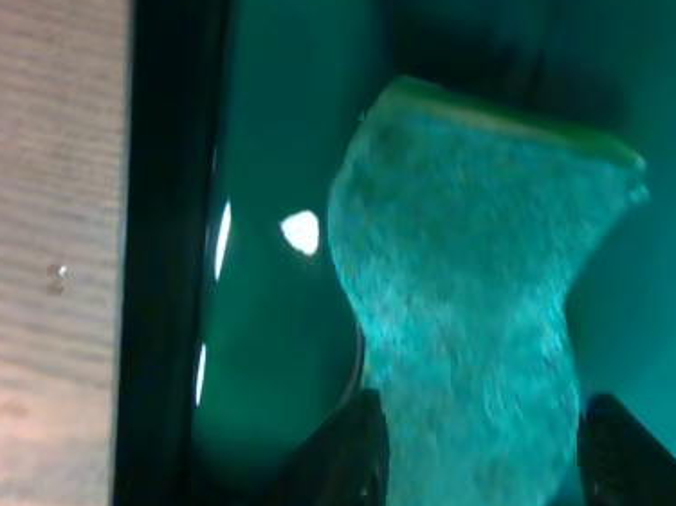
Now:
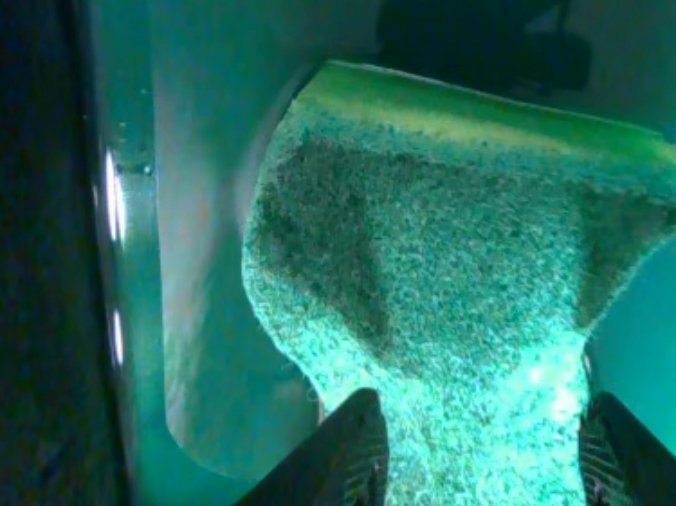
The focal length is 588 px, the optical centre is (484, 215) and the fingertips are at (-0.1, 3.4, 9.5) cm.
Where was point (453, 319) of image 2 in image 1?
[478, 255]
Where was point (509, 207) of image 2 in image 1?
[521, 174]
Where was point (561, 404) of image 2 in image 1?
[547, 338]
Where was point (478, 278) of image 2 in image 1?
[497, 224]
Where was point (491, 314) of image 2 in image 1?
[504, 253]
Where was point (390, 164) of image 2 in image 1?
[445, 140]
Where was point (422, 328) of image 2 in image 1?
[456, 260]
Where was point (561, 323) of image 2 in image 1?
[551, 266]
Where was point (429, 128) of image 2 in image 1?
[465, 119]
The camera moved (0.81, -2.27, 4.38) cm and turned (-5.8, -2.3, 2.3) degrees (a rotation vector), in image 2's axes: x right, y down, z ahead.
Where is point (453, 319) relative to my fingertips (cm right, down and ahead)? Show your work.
Match in image 1: (478, 255)
Lens distortion: small
Corrected for the turn = (478, 255) rotated by (5.8, 2.3, -2.3) degrees = (502, 195)
Parallax in y = 195 - 319 = -124 px
Pixels from centre = 195 - 215 = -20 px
Depth = (focal length * move down - pixels from centre * move ahead) / parallax = (588 * (-2.27) - (-20) * 4.38) / (-124) = (-1334.76 - (-87.6)) / (-124) = -1247.16 / (-124) = 10.1 cm
Right of the camera = (x - centre x) * depth / focal length = (453 - 484) * 10.1 / 588 = -0.5 cm
Down from the camera = (y - centre y) * depth / focal length = (319 - 215) * 10.1 / 588 = 1.8 cm
From the fingertips = (right, down, depth) - fingertips = (-0.5, 1.8, 10.1) - (-0.1, 3.4, 9.5) = (-0.4, -1.6, 0.6) cm
Between the fingers? maybe
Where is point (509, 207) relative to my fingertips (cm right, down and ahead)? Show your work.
Match in image 1: (521, 174)
Lens distortion: small
Corrected for the turn = (521, 174) rotated by (5.8, 2.3, -2.3) degrees = (542, 111)
Parallax in y = 111 - 207 = -96 px
Pixels from centre = 111 - 215 = -104 px
Depth = (focal length * move down - pixels from centre * move ahead) / parallax = (588 * (-2.27) - (-104) * 4.38) / (-96) = (-1334.76 - (-455.52)) / (-96) = -879.24 / (-96) = 9.2 cm
Right of the camera = (x - centre x) * depth / focal length = (509 - 484) * 9.2 / 588 = 0.4 cm
Down from the camera = (y - centre y) * depth / focal length = (207 - 215) * 9.2 / 588 = -0.1 cm
From the fingertips = (right, down, depth) - fingertips = (0.4, -0.1, 9.2) - (-0.1, 3.4, 9.5) = (0.5, -3.5, -0.3) cm
Between the fingers? no
